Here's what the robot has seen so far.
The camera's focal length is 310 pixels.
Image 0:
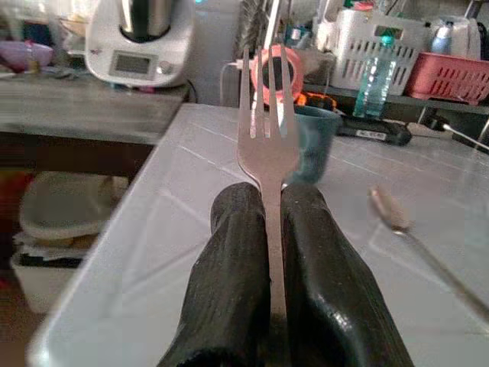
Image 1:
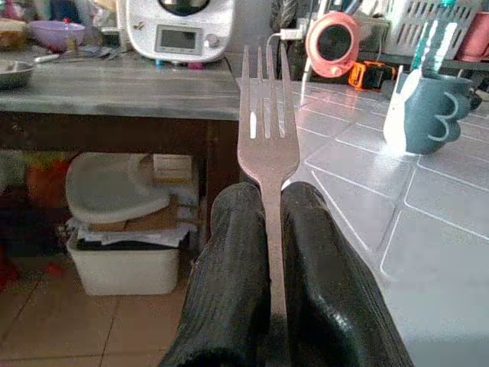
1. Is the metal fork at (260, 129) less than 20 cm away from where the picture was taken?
yes
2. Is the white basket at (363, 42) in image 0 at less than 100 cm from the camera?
yes
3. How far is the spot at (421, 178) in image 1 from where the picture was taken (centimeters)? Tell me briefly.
I'd say 32.1 cm.
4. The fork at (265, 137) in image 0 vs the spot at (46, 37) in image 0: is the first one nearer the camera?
yes
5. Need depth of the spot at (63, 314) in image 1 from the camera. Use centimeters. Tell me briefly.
Looks like 94.6 cm.
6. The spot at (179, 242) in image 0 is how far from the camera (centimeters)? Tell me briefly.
I'd say 24.7 cm.
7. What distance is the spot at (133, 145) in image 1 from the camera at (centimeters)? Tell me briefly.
The depth is 54.7 cm.
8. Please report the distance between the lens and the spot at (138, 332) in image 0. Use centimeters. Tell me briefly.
It's roughly 16.6 cm from the lens.
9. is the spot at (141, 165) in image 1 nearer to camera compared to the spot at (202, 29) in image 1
no
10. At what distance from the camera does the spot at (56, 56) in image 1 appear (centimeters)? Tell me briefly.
The camera is 78.2 cm from the spot at (56, 56) in image 1.
